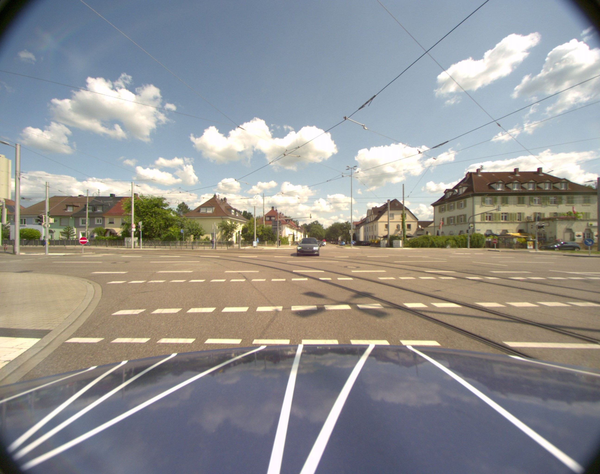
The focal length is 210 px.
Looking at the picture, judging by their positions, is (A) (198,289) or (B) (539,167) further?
(B) (539,167)

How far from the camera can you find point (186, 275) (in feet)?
29.9

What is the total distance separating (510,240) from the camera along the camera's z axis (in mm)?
39421

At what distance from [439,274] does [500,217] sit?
44.1 m

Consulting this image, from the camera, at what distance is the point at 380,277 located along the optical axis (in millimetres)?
8201

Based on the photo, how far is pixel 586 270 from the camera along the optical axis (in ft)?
33.0

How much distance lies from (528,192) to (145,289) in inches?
2273

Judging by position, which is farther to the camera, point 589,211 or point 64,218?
point 64,218

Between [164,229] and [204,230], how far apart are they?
290 inches

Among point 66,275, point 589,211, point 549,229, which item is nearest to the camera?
point 66,275

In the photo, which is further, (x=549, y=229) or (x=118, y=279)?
(x=549, y=229)

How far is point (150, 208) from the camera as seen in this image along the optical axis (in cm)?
3936

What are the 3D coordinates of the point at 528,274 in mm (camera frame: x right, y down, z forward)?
(9612, 1475, 8904)

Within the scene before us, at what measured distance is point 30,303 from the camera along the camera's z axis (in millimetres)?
5376

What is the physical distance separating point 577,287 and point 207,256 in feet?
64.1

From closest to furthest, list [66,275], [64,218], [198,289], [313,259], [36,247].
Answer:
[198,289] < [66,275] < [313,259] < [36,247] < [64,218]

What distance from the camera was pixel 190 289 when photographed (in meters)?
6.73

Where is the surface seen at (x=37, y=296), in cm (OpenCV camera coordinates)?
(-747, 163, 598)

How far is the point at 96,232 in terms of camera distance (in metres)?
38.6

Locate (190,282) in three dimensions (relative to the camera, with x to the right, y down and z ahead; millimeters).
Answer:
(-4085, 1582, 7763)

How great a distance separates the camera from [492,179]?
4319 centimetres

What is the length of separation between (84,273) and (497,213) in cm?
5576

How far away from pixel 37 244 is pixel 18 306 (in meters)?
36.8
